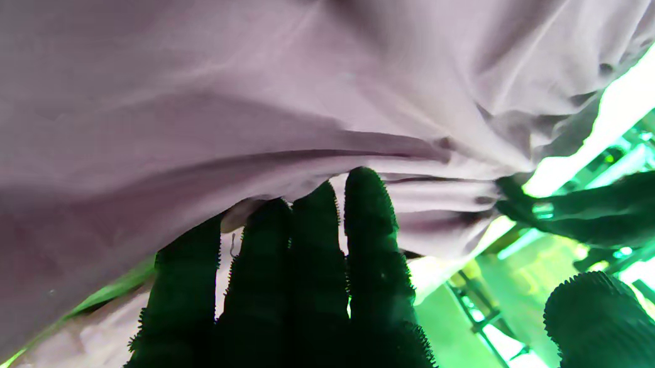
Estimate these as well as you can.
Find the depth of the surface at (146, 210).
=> 99 mm
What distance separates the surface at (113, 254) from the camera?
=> 97 mm
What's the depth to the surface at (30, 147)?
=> 77 mm
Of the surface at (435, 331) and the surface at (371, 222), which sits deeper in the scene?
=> the surface at (435, 331)
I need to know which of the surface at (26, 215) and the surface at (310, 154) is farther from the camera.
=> the surface at (310, 154)
